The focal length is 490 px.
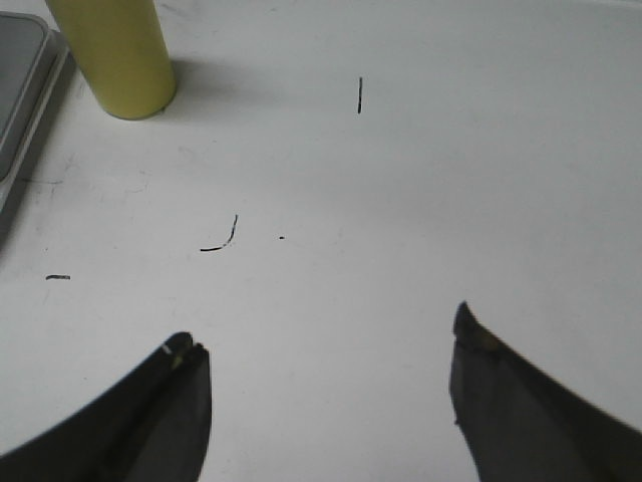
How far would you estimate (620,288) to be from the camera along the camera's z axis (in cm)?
34.2

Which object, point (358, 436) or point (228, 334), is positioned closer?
point (358, 436)

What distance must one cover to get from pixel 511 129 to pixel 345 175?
0.143 meters

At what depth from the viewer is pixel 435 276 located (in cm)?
34.0

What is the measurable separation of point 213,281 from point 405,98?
0.217m

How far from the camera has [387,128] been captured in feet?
1.297

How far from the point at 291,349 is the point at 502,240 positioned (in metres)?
0.169

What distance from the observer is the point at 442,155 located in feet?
1.266

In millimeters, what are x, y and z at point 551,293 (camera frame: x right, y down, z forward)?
(158, 44, 338)

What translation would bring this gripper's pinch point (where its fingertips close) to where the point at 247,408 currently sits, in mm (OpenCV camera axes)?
(-45, 75, 180)

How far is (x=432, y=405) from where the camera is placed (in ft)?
0.992

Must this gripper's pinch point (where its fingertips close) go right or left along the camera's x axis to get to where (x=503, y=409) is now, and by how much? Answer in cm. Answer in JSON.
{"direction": "right", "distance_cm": 2.9}

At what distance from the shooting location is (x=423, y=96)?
411 mm

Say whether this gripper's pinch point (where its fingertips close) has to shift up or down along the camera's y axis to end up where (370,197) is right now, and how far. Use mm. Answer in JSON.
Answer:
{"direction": "up", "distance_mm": 56}

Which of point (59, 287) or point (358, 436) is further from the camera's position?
point (59, 287)

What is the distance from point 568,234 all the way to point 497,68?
0.525 ft

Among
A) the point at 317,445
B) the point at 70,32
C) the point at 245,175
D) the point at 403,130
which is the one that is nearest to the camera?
the point at 317,445

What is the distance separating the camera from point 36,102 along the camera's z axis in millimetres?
361

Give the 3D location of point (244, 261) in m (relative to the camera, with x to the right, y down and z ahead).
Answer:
(-0.051, 0.022, 0.338)

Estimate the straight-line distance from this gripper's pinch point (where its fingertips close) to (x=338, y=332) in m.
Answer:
0.206

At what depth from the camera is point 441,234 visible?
1.164ft

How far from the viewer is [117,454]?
0.071m

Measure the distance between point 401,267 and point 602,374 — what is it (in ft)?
0.461

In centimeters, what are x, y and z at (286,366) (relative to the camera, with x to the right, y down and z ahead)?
(-2.0, 8.5, 30.9)

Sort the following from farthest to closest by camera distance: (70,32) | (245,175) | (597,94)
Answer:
1. (597,94)
2. (245,175)
3. (70,32)

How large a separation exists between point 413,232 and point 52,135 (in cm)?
27.8
